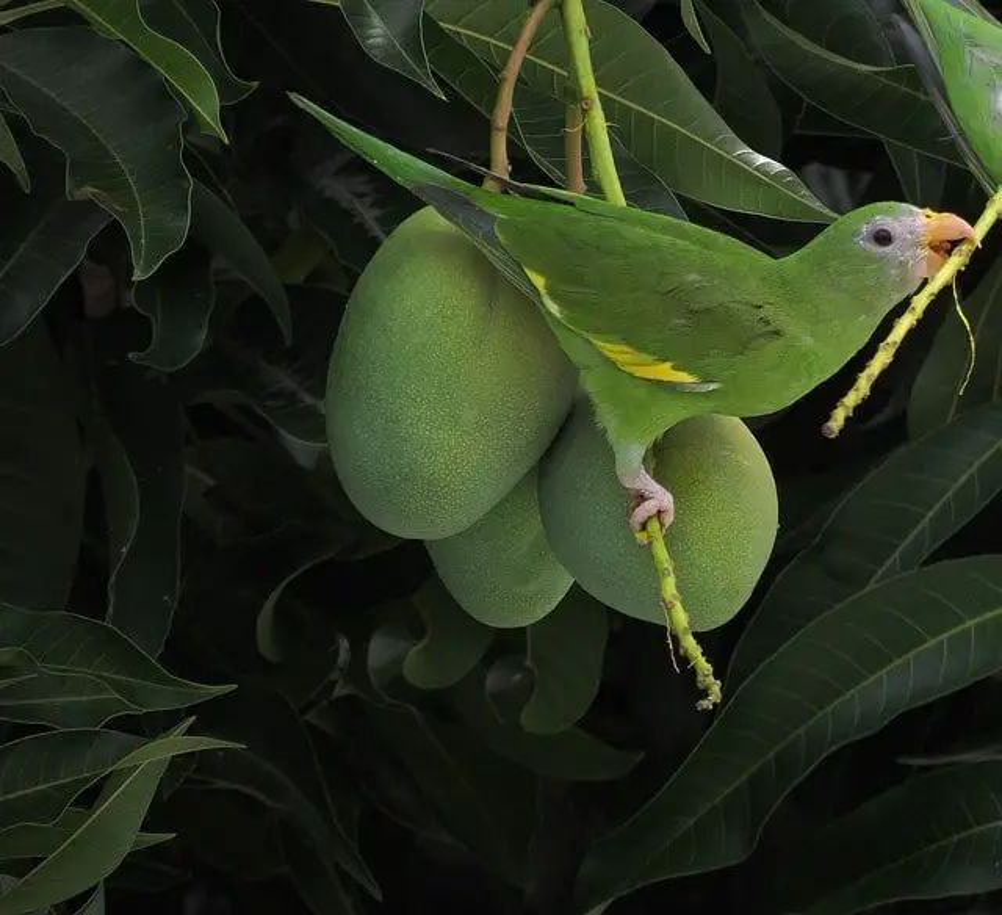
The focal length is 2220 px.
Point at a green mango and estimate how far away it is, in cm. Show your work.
Pixel: (439, 383)
Endpoints: (429, 536), (448, 223)
Apparent span = sqrt((448 - 429)^2 + (536 - 223)^2) = 314 px
Actual span ≈ 10.1 cm
Distance from the camera = focal length * actual span / apparent span = 2220 * 10.1 / 314 = 71.4 cm
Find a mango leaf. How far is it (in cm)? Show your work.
Pixel: (140, 499)
Endpoints: (105, 336), (152, 655)
Apparent span = sqrt((152 - 105)^2 + (655 - 336)^2) = 322 px
Actual span ≈ 13.5 cm
Distance from the camera = focal length * actual span / apparent span = 2220 * 13.5 / 322 = 93.1 cm
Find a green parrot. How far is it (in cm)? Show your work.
Pixel: (683, 298)
Endpoints: (293, 96), (871, 331)
Apparent span = sqrt((871 - 293)^2 + (331 - 96)^2) = 624 px
Actual span ≈ 19.0 cm
Distance from the camera = focal length * actual span / apparent span = 2220 * 19.0 / 624 = 67.6 cm
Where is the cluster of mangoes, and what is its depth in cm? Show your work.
Pixel: (522, 448)
Endpoints: (343, 320), (741, 605)
Apparent span = sqrt((741 - 343)^2 + (605 - 320)^2) = 490 px
Actual span ≈ 15.9 cm
Distance from the camera = focal length * actual span / apparent span = 2220 * 15.9 / 490 = 72.0 cm
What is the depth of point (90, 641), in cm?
79.4
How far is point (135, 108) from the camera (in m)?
0.757
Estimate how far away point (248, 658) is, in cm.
101.0
